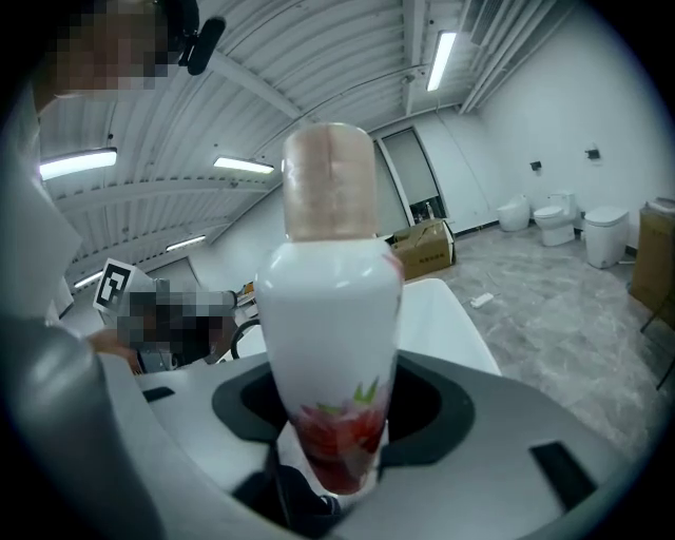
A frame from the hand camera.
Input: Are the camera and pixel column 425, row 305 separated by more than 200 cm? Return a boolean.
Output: false
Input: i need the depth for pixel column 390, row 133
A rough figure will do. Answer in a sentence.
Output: Relative to the camera, pixel column 390, row 133 sits at a depth of 284 cm.
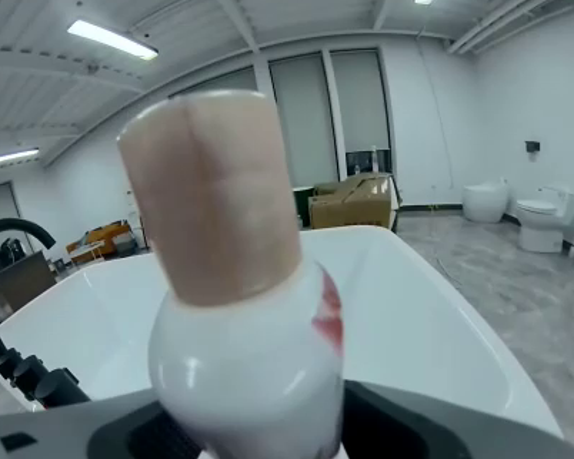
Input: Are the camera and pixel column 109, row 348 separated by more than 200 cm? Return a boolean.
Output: false
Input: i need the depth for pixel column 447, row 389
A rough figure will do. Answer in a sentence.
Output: Relative to the camera, pixel column 447, row 389 sits at a depth of 21 cm.
